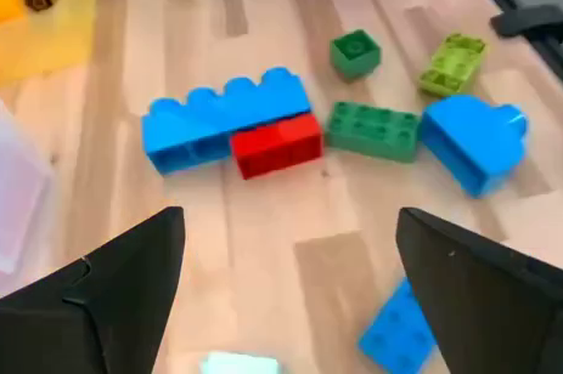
the blue brick at x=398, y=341 lateral offset from the fingertips (inches; use signs: + is right) ... 2.6
approach-axis distance from the jaw tips to the blue brick at x=398, y=341 (inches) ... 2.8
hand-cam up/down offset from the tool axis to the blue brick at x=398, y=341 (inches; count down as positive) ... 4.4
